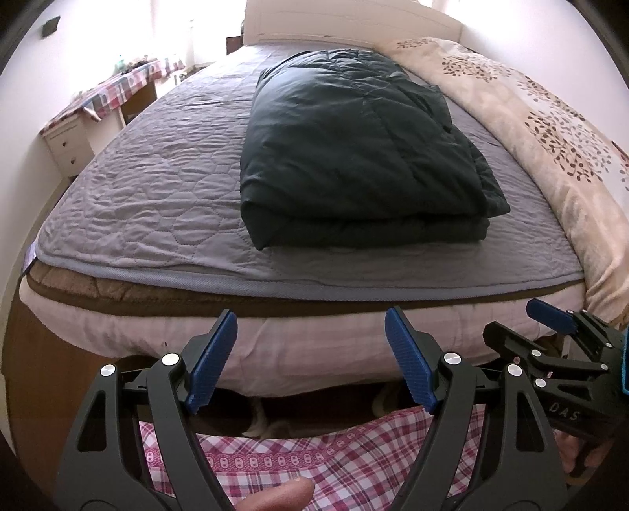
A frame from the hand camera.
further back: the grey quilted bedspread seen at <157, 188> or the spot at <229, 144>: The spot at <229, 144>
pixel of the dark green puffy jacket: <354, 157>
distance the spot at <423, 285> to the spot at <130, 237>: 30.2 cm
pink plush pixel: Not found
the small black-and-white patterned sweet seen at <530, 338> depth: Not visible
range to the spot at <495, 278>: 21.1 cm
